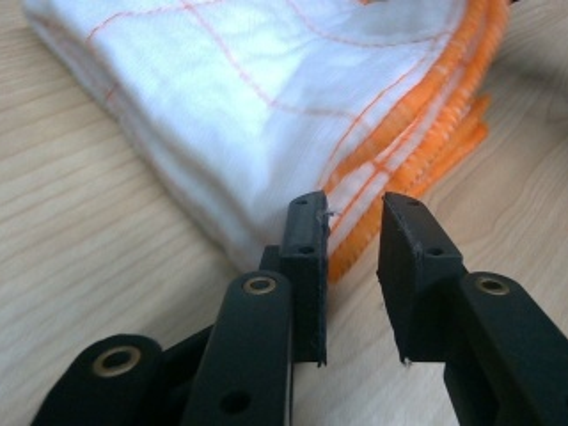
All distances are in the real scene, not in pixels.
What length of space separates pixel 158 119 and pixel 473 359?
0.093 meters

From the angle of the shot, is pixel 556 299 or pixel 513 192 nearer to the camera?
pixel 556 299

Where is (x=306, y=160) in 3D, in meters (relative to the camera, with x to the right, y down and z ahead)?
(0.006, -0.014, 0.104)

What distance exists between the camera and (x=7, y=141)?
128 millimetres

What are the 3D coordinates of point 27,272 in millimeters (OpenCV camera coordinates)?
(-68, 16, 109)

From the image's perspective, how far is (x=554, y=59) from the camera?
0.788 feet

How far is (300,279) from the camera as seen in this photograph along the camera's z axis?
73mm

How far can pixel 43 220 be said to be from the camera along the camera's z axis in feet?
0.384

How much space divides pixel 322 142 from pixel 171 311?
6.5 centimetres

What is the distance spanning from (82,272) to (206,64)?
3.07 inches

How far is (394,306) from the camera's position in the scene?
0.084m

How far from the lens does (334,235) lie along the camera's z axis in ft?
0.337

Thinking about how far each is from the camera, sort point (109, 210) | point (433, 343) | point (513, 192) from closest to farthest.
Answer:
1. point (433, 343)
2. point (109, 210)
3. point (513, 192)

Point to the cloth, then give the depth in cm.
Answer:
(252,98), 12.8 cm

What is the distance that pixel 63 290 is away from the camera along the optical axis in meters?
0.108

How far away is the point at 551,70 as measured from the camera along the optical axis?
9.12 inches

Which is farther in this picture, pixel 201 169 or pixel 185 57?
pixel 185 57
